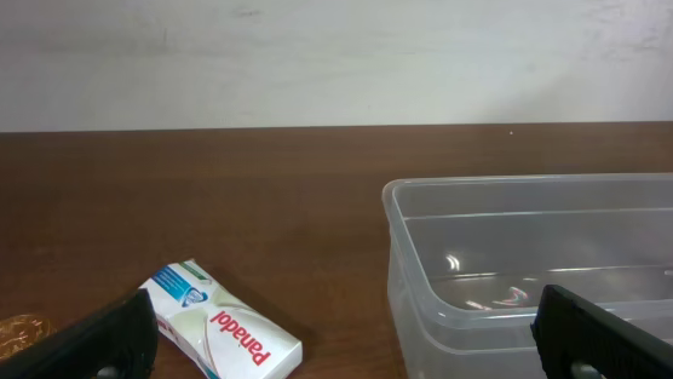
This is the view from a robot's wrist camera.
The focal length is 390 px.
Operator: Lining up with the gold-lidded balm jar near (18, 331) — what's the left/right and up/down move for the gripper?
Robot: 189 mm left; 109 mm down.
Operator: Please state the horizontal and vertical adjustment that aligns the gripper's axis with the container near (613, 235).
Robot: 233 mm right; 132 mm down.
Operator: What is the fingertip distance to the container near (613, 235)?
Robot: Around 342 mm.
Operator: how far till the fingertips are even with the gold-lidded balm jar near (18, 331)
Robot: Around 88 mm.
